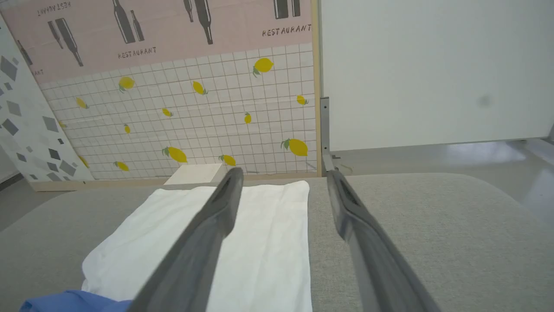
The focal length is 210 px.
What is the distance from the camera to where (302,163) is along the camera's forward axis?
3.185 feet

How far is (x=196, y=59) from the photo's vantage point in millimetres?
807

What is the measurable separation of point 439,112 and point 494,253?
88.3cm

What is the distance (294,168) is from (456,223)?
70.4 cm

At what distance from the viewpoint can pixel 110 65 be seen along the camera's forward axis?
2.788ft

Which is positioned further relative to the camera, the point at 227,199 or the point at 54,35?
the point at 54,35

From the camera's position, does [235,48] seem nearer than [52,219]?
No

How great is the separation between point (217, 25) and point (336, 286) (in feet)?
2.75

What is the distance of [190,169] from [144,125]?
0.948 ft

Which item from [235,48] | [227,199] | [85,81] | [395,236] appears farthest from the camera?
[85,81]

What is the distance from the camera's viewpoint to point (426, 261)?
10.22 inches

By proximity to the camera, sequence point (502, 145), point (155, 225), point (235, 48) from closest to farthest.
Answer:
point (155, 225) → point (235, 48) → point (502, 145)

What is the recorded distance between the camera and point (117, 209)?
1.441 ft

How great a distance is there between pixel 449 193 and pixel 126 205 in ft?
2.10

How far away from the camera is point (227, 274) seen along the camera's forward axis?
0.27 m

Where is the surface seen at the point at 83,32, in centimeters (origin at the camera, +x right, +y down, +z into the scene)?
(-76.0, -48.4, 79.6)

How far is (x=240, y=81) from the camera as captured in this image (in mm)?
826

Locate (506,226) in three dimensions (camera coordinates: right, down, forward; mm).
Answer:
(344, 107, 300)

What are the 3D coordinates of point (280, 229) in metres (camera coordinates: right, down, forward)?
(0.006, 0.113, 0.323)

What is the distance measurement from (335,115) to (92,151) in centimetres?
125.6

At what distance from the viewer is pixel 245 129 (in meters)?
0.92

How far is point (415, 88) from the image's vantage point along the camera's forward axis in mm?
909

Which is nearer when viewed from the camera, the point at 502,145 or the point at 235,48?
the point at 235,48
